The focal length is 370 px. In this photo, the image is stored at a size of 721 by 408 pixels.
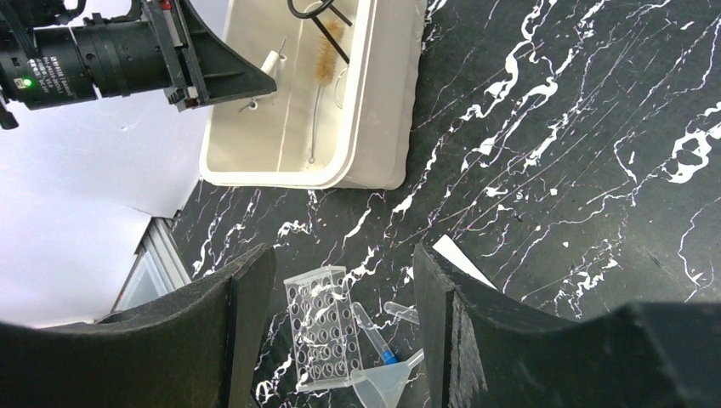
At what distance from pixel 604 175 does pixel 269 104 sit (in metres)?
0.384

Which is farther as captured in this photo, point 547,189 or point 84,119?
point 84,119

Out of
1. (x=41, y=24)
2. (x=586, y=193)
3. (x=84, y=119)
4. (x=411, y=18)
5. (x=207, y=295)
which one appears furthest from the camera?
(x=84, y=119)

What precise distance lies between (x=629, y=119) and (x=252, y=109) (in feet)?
1.304

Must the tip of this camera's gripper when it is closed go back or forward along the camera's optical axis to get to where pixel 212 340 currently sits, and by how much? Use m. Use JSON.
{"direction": "back", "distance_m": 0.064}

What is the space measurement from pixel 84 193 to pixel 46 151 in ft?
0.309

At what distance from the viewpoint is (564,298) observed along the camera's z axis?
0.318 metres

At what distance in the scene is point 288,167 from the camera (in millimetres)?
503

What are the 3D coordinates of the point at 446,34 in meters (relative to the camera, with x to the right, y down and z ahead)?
(0.099, -0.201, 0.426)

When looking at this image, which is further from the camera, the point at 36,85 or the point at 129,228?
the point at 129,228

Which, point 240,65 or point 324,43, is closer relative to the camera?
point 240,65

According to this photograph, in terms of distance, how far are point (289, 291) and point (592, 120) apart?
1.244ft

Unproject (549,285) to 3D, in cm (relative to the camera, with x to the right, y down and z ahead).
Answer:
(16.8, 6.9, 32.7)

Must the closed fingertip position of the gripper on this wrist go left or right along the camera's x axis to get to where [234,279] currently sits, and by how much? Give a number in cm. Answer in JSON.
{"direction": "left", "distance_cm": 2.7}

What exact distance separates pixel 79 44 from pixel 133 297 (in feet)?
2.077

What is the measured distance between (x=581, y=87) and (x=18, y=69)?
455mm

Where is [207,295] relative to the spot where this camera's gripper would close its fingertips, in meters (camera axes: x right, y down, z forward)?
(-0.030, 0.004, -0.060)

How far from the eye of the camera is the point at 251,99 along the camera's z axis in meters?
0.458

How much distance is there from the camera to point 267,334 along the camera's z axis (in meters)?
0.520

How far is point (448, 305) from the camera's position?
0.299 feet

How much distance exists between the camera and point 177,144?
26.72 inches

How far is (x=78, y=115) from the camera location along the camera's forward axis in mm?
554

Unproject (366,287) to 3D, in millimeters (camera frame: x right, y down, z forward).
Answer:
(6, 95, 437)

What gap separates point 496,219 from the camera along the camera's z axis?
36.2cm

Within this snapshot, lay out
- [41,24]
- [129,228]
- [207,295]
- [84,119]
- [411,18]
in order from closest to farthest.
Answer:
[207,295], [41,24], [411,18], [84,119], [129,228]

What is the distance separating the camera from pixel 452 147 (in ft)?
1.314

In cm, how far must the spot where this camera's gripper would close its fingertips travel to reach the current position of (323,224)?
34.3
